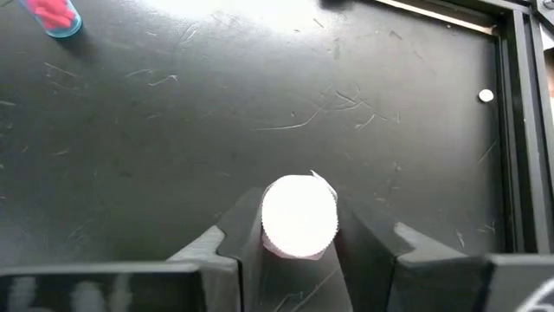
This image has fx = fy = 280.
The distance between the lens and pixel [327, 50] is 0.20 metres.
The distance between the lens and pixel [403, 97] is 0.18 metres.
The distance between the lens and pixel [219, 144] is 0.16 metres.
